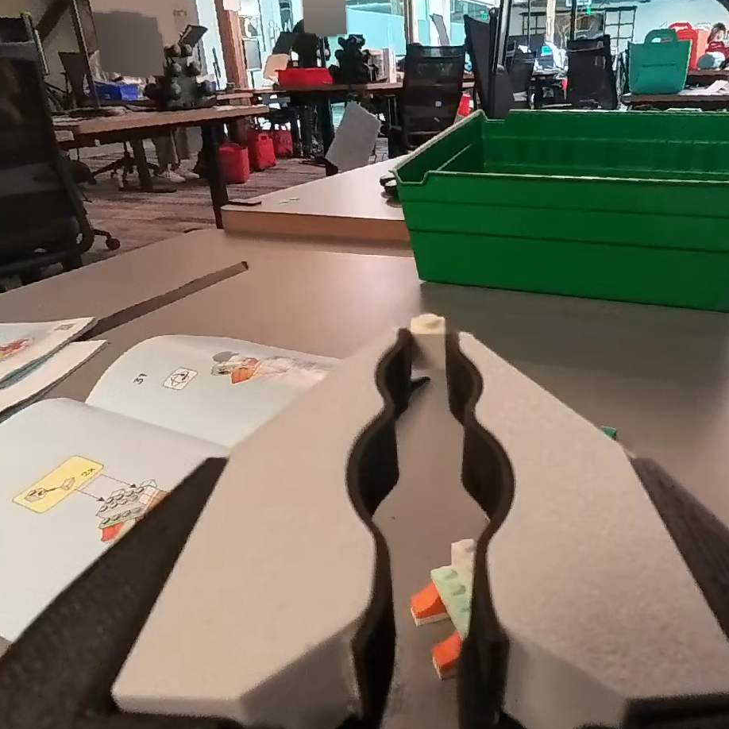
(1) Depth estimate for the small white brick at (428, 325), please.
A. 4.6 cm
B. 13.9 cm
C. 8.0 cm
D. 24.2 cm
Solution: B
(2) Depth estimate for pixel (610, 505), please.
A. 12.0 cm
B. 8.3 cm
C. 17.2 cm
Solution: B
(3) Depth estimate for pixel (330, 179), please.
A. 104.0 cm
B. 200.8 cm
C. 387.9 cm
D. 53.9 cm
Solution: A
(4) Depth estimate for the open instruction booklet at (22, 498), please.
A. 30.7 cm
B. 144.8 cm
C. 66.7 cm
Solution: A
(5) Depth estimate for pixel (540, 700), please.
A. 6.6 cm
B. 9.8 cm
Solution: A
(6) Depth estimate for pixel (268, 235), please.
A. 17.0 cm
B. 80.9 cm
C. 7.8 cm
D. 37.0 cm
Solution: B
